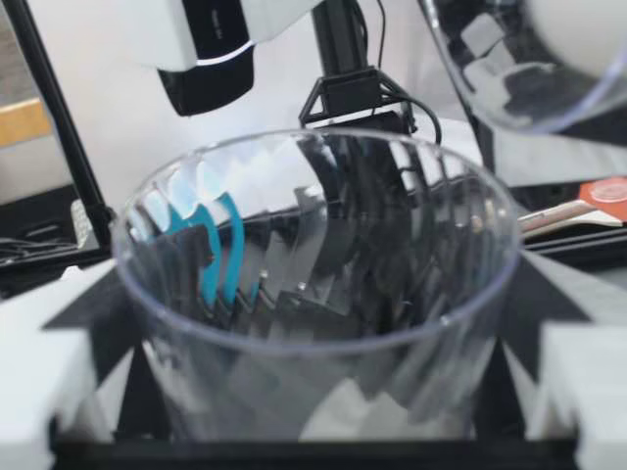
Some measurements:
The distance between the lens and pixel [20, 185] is 213.8 cm.
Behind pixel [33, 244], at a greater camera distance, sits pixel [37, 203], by 122.8 cm.
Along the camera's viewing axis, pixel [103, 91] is 79.7 cm out.
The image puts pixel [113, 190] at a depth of 85.4 cm.
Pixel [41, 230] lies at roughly 199.0 cm from the camera.
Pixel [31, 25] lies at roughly 64.8 cm from the camera.
